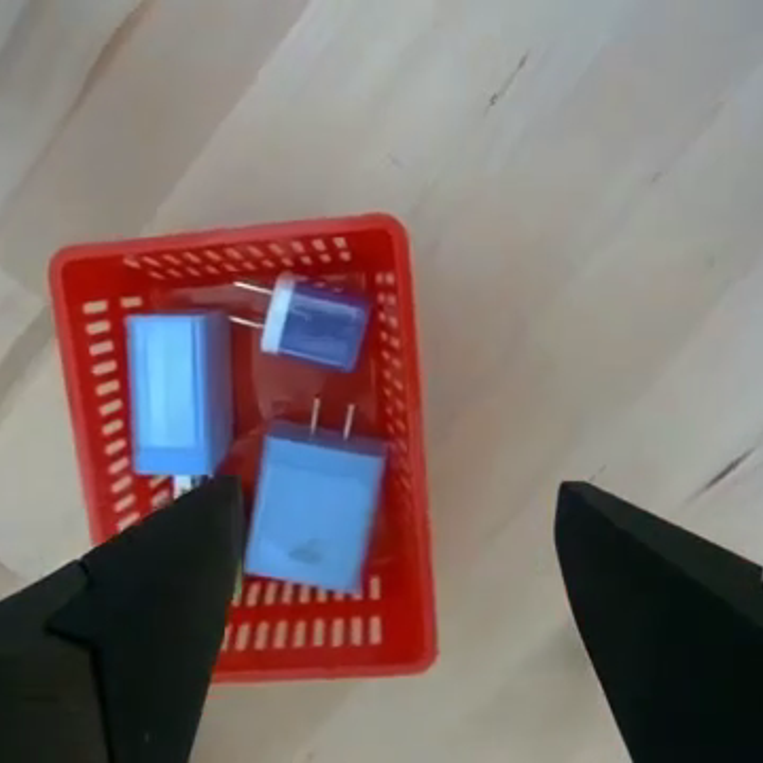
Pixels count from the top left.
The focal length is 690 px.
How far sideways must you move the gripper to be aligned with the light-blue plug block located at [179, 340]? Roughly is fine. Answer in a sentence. For the fingers to line up with the light-blue plug block located at [179, 340], the hand should shift 61 mm left.
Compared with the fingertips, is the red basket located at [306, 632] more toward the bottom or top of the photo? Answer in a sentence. The red basket located at [306, 632] is nearer the bottom of the photo than the fingertips.
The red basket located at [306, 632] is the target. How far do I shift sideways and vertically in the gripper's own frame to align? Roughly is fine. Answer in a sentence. The alignment correction needed for the red basket located at [306, 632] in the gripper frame is 20 mm left and 113 mm down.
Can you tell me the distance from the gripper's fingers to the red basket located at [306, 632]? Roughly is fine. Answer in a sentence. Measured at the fingertips, my distance to the red basket located at [306, 632] is 157 mm.
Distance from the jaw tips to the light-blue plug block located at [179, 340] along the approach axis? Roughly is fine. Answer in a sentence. The approach depth from the fingertips to the light-blue plug block located at [179, 340] is about 119 mm.
